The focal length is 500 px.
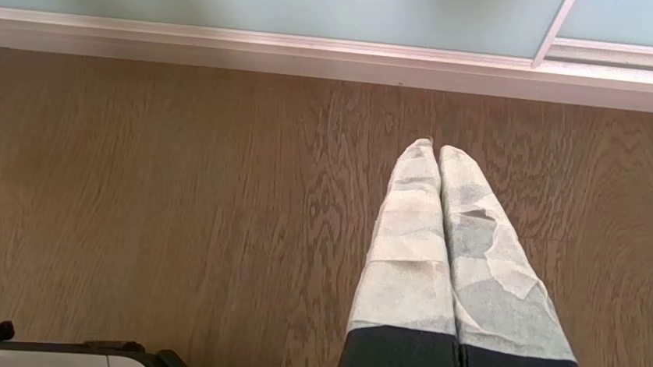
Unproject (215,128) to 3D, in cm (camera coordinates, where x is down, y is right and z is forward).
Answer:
(-8.8, -17.5, 83.7)

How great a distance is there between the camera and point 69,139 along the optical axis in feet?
2.796

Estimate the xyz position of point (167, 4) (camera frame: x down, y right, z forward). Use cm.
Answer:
(-25.9, -22.6, 75.6)

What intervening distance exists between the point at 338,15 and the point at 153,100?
35.1 centimetres

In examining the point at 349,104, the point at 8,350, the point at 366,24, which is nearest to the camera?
the point at 8,350

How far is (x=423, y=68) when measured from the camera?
779 millimetres

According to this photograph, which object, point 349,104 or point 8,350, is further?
point 349,104

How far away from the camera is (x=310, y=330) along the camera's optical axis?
72.5cm

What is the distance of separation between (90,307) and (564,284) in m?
0.696

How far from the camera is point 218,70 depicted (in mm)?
869

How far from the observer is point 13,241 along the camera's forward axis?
0.807 m

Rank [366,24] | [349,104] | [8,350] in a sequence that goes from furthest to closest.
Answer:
1. [349,104]
2. [366,24]
3. [8,350]

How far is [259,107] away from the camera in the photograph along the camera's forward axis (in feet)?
2.760

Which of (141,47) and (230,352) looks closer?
(230,352)

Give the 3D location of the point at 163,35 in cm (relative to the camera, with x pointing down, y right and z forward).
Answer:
(-23.1, -25.1, 81.9)

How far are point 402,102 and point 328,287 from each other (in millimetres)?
321

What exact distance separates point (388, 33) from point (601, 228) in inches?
17.37

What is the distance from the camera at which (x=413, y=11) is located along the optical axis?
66.9cm

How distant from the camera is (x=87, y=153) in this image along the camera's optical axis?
0.842 meters

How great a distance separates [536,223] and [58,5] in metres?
0.806

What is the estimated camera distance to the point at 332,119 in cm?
82.4

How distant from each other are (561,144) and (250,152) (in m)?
0.501
